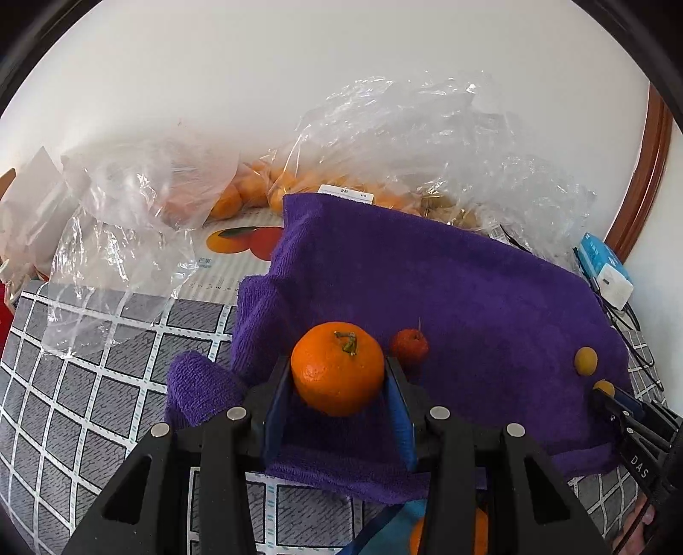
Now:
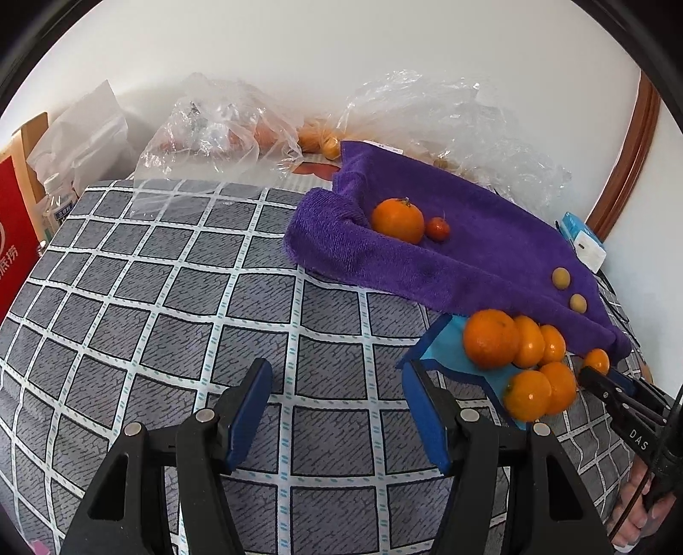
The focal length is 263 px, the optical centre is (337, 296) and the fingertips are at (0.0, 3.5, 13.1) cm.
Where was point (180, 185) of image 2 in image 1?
[88, 300]
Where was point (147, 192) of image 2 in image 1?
[62, 308]
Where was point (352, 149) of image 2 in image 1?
[296, 209]
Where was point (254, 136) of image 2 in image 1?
[165, 212]
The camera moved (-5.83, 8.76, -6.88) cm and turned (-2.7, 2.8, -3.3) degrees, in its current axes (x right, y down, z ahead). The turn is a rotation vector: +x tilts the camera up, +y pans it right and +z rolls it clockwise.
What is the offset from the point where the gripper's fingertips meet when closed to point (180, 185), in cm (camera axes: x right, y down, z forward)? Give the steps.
Match in image 1: (88, 300)
Lens distortion: too large to triangulate
Depth ≈ 19.4 cm
Right of the camera ≈ -14.4 cm
Down from the camera ≈ -10.1 cm
From the fingertips = (right, down, depth) - fingertips = (-14.4, -10.1, 19.4) - (0.0, 3.5, 13.1) = (-14.4, -13.6, 6.3) cm
Would closing now pinch that exact spot? no
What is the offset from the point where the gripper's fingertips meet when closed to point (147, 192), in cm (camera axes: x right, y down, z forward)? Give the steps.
Match in image 1: (62, 308)
Lens distortion: too large to triangulate
Depth ≈ 18.1 cm
Right of the camera ≈ -17.4 cm
Down from the camera ≈ -9.5 cm
From the fingertips = (right, down, depth) - fingertips = (-17.4, -9.5, 18.1) - (0.0, 3.5, 13.1) = (-17.4, -13.0, 5.0) cm
Would closing now pinch that exact spot? no
